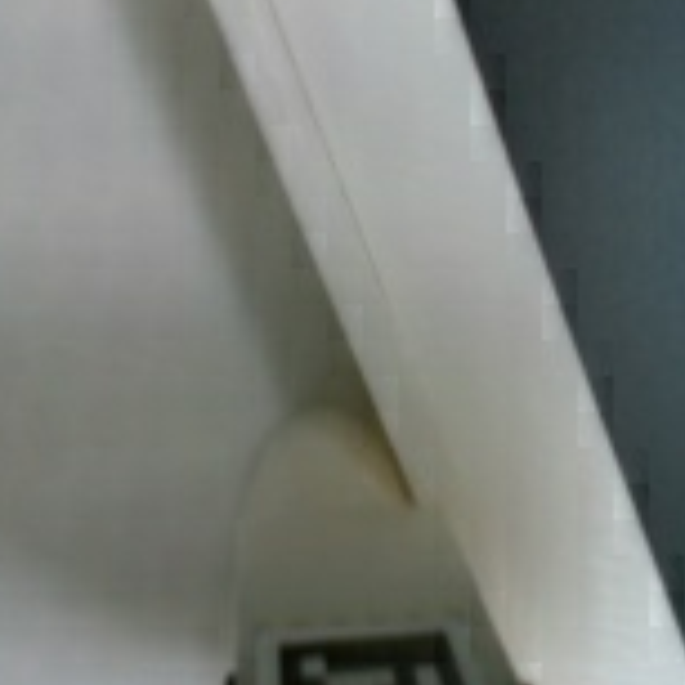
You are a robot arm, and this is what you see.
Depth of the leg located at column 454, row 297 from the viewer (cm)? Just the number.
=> 10.3
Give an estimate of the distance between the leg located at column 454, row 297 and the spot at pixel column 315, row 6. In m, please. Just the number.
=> 0.030
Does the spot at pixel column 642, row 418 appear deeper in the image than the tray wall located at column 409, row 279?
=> Yes
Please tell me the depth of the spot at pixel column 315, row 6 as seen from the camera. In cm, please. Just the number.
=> 9.6
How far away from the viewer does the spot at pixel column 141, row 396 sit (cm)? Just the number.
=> 12.5
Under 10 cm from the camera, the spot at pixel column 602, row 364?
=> No
